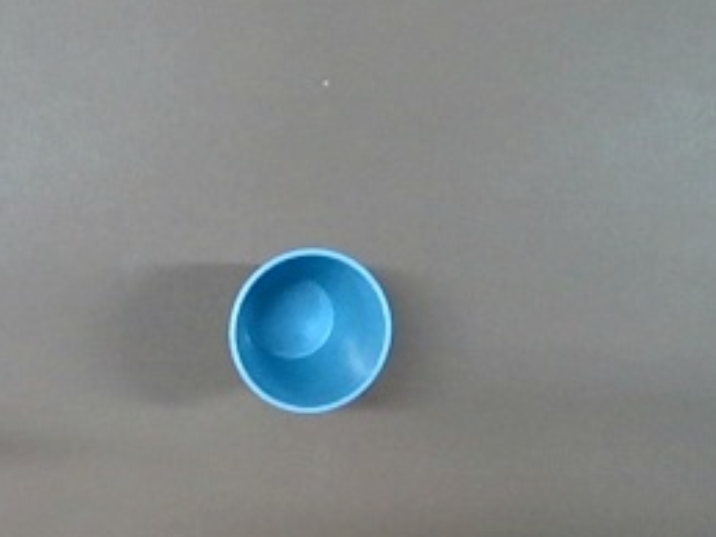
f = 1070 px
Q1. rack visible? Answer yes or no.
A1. No

